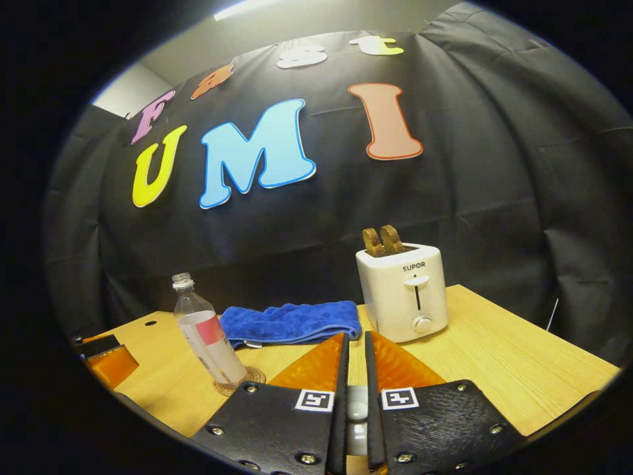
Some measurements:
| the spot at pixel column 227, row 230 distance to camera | 0.517 m |
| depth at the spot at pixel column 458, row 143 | 0.434 m |
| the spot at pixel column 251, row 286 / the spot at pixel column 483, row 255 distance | 0.602 m |
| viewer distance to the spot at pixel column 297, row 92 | 0.511 m |
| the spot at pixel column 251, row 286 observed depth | 0.517 m |
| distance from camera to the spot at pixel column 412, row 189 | 0.464 m |
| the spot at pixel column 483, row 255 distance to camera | 0.402 m |
